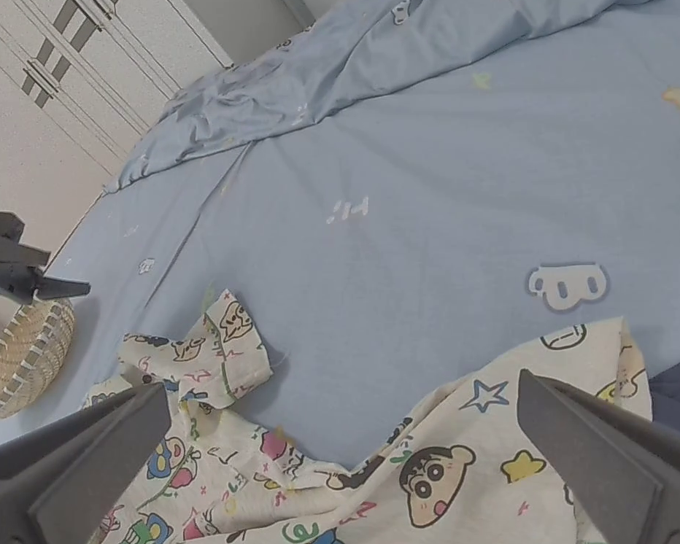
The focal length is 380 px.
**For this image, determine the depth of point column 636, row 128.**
Approximately 242 millimetres

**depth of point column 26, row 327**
Approximately 674 millimetres

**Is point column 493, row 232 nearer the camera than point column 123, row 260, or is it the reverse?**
Point column 493, row 232

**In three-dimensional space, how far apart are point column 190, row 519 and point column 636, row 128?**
Approximately 473 millimetres

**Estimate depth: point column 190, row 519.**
Approximately 273 millimetres

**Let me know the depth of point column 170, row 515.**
Approximately 286 millimetres

